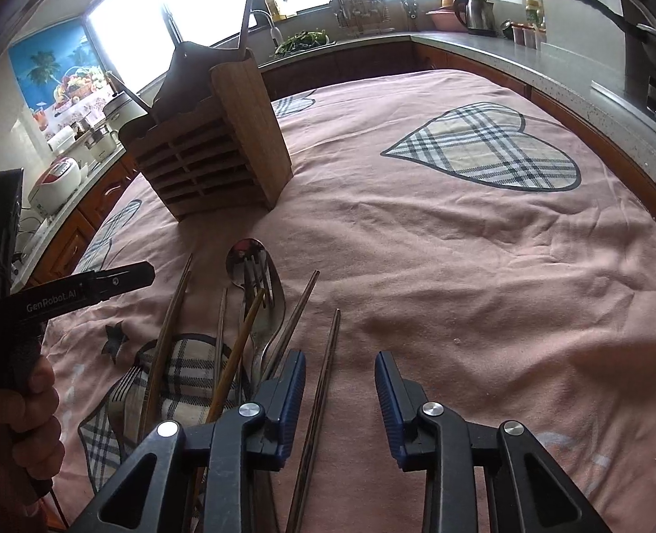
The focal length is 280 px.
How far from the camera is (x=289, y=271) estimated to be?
0.185m

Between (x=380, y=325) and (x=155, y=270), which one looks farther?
(x=155, y=270)

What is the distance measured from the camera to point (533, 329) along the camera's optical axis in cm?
10.6

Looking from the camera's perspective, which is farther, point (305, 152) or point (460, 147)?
point (305, 152)

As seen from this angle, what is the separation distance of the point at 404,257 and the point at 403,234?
22 millimetres

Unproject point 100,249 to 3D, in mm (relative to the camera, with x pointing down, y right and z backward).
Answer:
(-36, -369, -337)

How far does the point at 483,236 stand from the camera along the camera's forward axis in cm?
15.8

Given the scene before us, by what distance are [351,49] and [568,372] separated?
1.367 m

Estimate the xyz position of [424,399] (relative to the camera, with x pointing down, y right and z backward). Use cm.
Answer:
(4.4, 3.2, -8.1)

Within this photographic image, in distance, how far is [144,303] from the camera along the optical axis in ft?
0.690

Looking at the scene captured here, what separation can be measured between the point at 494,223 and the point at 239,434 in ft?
0.604

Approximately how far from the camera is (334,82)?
1.114 metres

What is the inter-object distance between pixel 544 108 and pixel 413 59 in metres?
0.983

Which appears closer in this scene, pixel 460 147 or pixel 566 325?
pixel 566 325

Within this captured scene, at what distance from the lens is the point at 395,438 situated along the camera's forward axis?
73mm

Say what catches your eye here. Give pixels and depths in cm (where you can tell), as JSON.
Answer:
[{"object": "kettle", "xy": [475, 8]}, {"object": "metal chopstick", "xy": [320, 392], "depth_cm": 12.7}, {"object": "wooden utensil holder", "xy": [206, 156], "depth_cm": 21.4}, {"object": "spoon", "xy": [251, 265], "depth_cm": 18.4}, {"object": "rice cooker", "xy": [56, 179]}]

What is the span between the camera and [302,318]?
0.519 ft

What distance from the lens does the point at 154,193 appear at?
1.292 feet
